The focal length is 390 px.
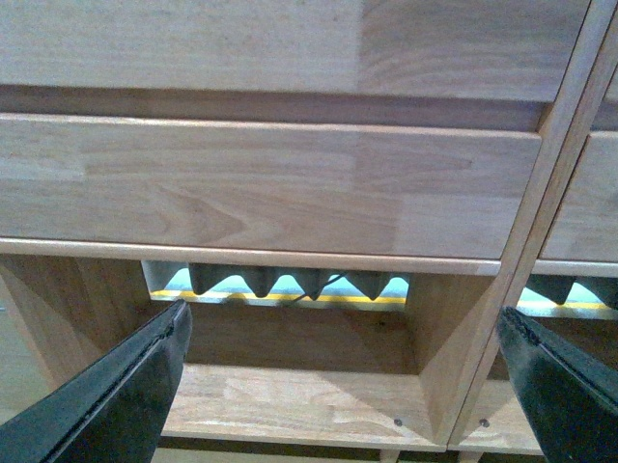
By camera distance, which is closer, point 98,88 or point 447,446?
point 98,88

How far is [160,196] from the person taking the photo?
0.382m

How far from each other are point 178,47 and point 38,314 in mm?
411

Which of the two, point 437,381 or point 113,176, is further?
point 437,381

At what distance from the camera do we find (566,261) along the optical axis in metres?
0.408

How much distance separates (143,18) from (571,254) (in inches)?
17.99

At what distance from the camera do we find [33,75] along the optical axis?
1.062 feet

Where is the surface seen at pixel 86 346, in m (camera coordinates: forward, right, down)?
(0.611, -0.355, 0.176)

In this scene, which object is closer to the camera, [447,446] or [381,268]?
[381,268]

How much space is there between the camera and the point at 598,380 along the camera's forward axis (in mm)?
72

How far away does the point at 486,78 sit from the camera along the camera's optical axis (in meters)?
0.309

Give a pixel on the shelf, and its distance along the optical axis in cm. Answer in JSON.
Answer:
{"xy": [290, 406], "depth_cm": 65.8}

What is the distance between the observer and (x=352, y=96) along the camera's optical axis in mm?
321

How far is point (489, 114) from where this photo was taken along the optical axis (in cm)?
32.4

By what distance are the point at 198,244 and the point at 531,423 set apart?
1.221 ft

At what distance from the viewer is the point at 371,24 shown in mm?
287

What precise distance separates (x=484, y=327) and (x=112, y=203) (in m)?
0.436

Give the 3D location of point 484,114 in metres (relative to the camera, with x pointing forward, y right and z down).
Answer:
(0.324, 0.149, -0.104)
